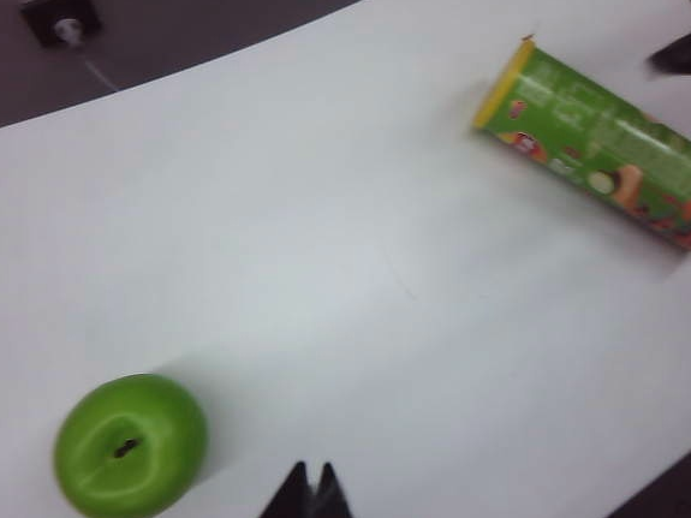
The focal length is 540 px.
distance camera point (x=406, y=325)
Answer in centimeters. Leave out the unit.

39.1

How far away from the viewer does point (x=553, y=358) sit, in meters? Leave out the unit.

0.397

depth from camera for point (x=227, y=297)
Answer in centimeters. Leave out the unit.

38.2

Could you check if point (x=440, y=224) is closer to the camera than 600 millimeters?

Yes

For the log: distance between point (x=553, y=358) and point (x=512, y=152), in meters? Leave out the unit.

0.166

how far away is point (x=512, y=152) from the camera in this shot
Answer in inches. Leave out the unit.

17.3

